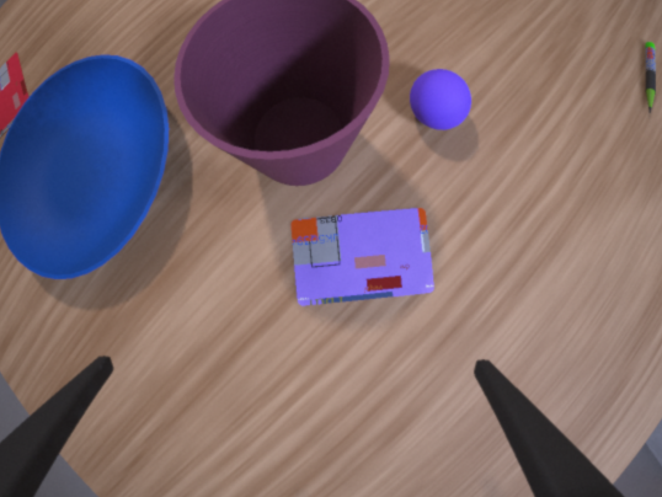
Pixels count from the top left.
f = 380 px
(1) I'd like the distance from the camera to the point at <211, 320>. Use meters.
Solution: About 0.234 m.
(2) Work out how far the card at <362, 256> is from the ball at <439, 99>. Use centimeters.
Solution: About 10.7 cm.
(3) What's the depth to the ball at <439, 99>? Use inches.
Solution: About 8.1 in.
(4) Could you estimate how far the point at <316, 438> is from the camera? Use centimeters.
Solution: About 22.8 cm.
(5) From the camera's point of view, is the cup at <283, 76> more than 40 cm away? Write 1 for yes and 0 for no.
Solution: 0
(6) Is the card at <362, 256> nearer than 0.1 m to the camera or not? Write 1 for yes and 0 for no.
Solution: 0
